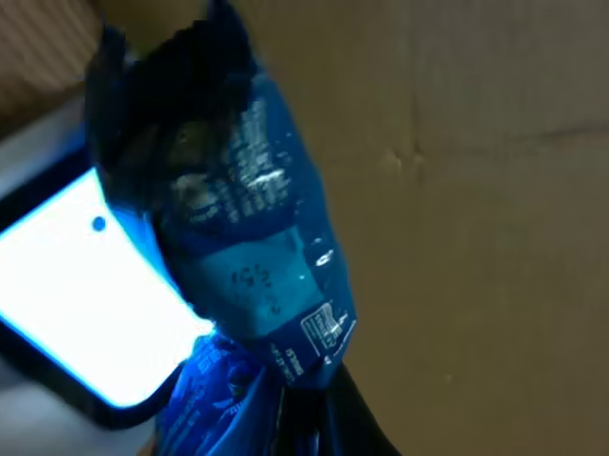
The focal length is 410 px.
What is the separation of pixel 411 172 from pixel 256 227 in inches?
5.50

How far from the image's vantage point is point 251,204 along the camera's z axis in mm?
72

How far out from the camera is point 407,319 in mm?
272

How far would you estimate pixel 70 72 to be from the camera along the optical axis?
0.544ft

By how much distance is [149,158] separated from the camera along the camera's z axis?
0.247 ft

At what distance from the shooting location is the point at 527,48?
0.484ft

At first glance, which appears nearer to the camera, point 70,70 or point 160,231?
point 160,231

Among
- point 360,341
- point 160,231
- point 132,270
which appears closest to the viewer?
point 160,231

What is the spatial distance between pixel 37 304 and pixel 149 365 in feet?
0.112

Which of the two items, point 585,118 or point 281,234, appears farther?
point 585,118

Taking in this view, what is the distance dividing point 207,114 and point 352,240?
0.175 m

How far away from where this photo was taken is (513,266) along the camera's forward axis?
21.6 cm

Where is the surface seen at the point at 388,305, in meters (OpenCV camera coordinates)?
(0.055, 0.051, 0.269)

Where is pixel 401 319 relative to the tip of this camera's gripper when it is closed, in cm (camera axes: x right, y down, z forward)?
(6.5, 2.7, 17.9)

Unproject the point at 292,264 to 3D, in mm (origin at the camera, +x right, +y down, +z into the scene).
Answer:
(-2, 7, 75)

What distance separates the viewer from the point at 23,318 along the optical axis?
8.5cm

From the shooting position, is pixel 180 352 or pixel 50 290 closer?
pixel 50 290

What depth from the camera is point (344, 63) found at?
0.172 meters

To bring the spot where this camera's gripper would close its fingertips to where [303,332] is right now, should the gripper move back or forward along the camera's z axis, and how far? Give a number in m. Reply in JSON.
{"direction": "back", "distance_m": 0.017}

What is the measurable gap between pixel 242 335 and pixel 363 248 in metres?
0.170

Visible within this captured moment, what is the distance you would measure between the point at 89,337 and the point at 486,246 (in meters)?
0.186

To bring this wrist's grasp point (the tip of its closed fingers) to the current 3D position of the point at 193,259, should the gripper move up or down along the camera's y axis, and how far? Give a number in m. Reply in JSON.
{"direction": "up", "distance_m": 0.029}

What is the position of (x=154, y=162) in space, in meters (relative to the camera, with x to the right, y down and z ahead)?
(-0.027, -0.012, 0.075)

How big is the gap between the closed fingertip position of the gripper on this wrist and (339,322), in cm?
2.3

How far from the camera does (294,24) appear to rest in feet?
0.547

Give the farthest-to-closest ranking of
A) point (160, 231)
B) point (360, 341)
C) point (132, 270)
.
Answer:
point (360, 341) → point (132, 270) → point (160, 231)

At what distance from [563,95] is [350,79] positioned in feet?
0.270
